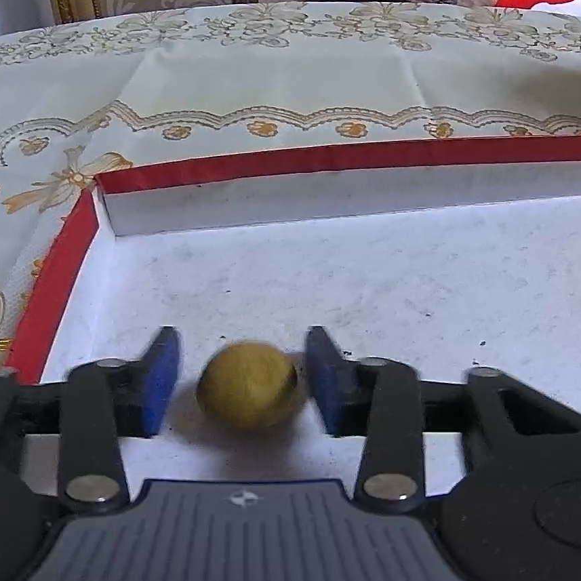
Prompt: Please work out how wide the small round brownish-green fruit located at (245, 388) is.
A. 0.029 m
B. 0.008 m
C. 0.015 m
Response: A. 0.029 m

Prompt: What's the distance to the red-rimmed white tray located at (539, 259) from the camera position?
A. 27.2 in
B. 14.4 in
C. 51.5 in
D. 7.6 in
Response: D. 7.6 in

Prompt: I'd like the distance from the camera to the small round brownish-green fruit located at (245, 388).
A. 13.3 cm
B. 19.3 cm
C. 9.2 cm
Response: A. 13.3 cm

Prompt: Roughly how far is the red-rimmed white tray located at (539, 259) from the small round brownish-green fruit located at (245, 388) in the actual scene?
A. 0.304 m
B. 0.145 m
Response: B. 0.145 m

